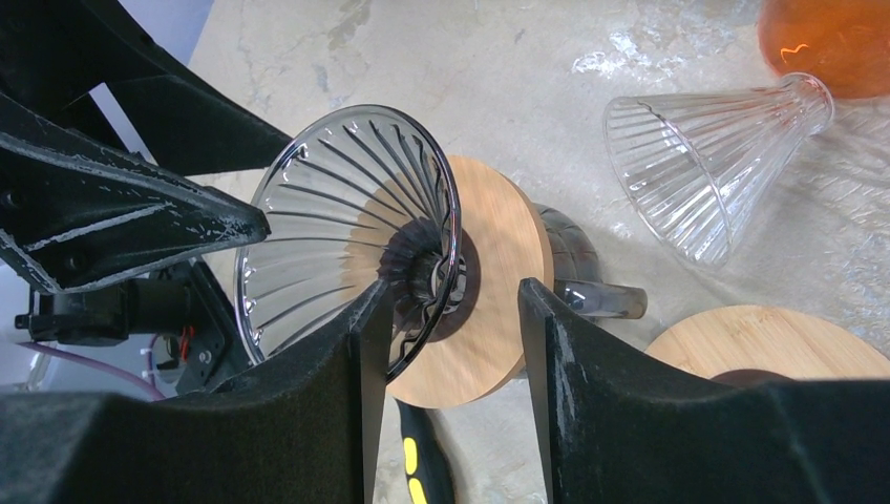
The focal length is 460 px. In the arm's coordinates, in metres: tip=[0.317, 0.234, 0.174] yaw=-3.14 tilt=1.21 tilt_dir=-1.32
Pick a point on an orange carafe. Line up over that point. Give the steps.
Orange carafe: at (823, 36)
Where the gripper would land: (514, 354)
Error right in the picture ≈ 0.136 m
Error up in the picture ≈ 0.140 m
Picture right, in the arm's axes = (cos(yaw), sin(yaw)) = (cos(-3.14), sin(-3.14)) = (-1.000, -0.002)
Picture up, in the arm's axes = (-sin(yaw), cos(yaw)) = (0.002, -1.000)
Move = error right · picture right + error up · picture up = 0.136 · (-1.000, -0.002) + 0.140 · (0.002, -1.000) = (-0.136, -0.140) m
Target = tip + move = (0.317, 0.234) + (-0.136, -0.140) = (0.181, 0.094) m
Length of the move = √((-0.136)² + (-0.140)²) = 0.195 m
Lined up before moving (within 0.02 m)? 0.195 ≥ 0.02, so no
